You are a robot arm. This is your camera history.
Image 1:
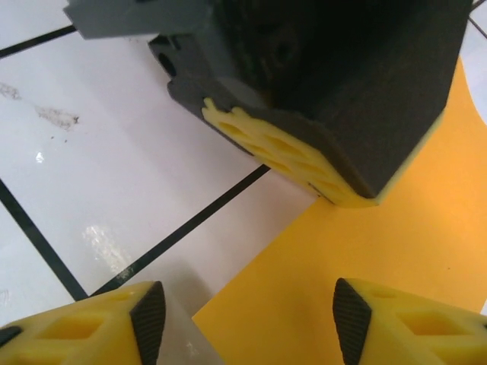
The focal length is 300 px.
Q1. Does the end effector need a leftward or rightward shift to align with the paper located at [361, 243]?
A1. right

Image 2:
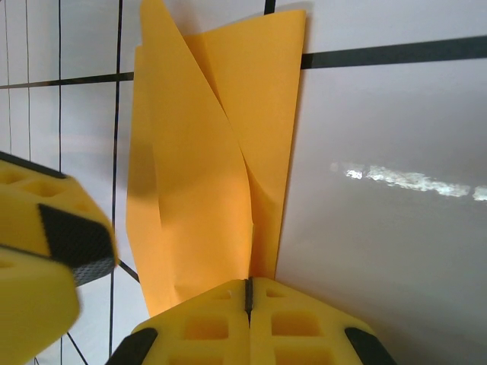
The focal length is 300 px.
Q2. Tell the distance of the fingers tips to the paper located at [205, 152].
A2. 1.9 inches

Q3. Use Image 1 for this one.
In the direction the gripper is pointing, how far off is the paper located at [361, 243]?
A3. 1.6 inches

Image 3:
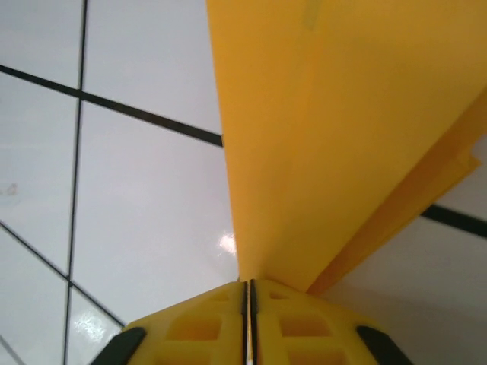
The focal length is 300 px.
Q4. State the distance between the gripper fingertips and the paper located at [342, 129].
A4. 2.2 inches

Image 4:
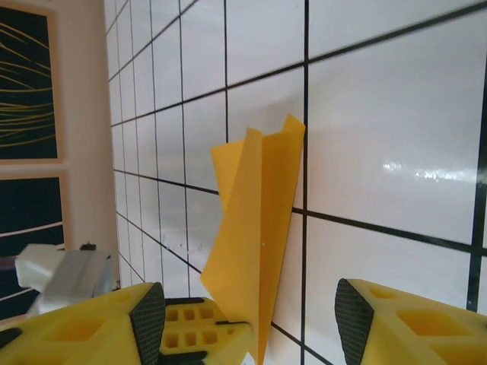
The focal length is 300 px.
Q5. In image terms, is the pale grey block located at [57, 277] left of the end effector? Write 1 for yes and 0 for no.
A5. 1

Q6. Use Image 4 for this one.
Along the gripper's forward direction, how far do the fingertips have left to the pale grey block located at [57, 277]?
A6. 1.7 inches

